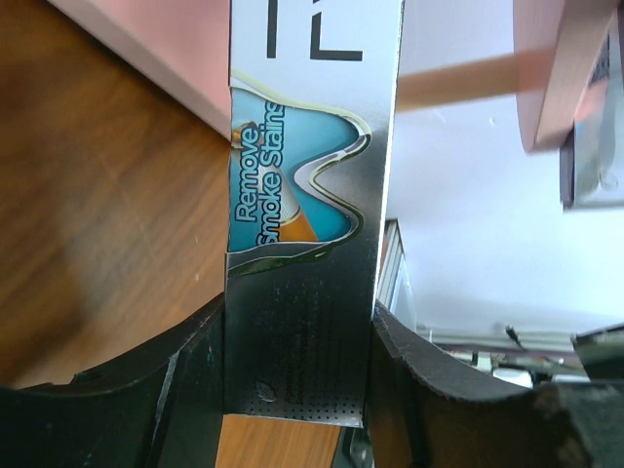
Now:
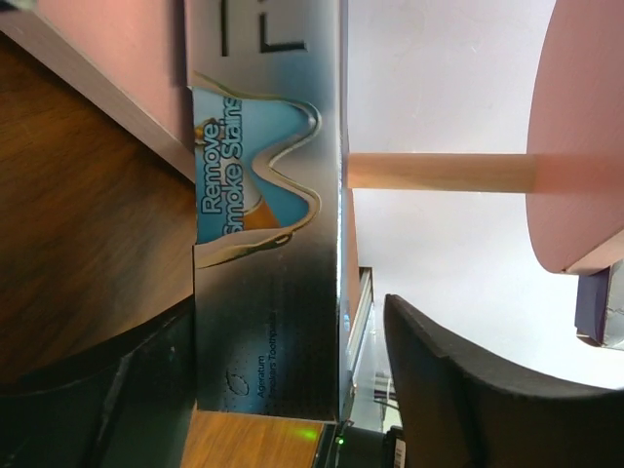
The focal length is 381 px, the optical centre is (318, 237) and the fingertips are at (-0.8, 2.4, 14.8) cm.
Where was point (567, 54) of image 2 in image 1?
out of view
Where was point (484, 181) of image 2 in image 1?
[483, 87]
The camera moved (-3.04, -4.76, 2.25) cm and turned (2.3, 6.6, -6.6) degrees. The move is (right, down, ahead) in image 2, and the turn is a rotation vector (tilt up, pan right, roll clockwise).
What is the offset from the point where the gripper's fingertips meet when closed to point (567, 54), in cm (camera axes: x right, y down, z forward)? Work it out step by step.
Match in image 1: out of view, so can't triangulate
Depth by eye ~ 22.0 cm
Right of the camera ~ 14.6 cm
Down from the camera ~ -10.7 cm
From the fingertips = (right, down, depth) - fingertips = (14.6, -10.7, 22.0) - (-0.8, 2.4, 14.8) = (15.4, -13.1, 7.2) cm
If I closed now, would that point be between the fingertips? no
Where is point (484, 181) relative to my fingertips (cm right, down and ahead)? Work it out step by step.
Match in image 1: (483, 87)
Lens distortion: small
With the camera's turn undone = (483, 87) rotated by (-2.3, -6.6, 6.6) degrees = (446, 127)
Parallax in y = 127 - 181 = -54 px
Pixels from centre = 127 - 237 = -110 px
Depth = (focal length * move down - pixels from centre * move ahead) / parallax = (381 * (-4.76) - (-110) * 2.25) / (-54) = (-1813.56 - (-247.5)) / (-54) = -1566.06 / (-54) = 29.0 cm
Right of the camera = (x - centre x) * depth / focal length = (484 - 318) * 29.0 / 381 = 12.6 cm
Down from the camera = (y - centre y) * depth / focal length = (181 - 237) * 29.0 / 381 = -4.3 cm
From the fingertips = (right, down, depth) - fingertips = (12.6, -4.3, 29.0) - (-0.8, 2.4, 14.8) = (13.4, -6.7, 14.2) cm
If I closed now, would that point be between the fingertips? no
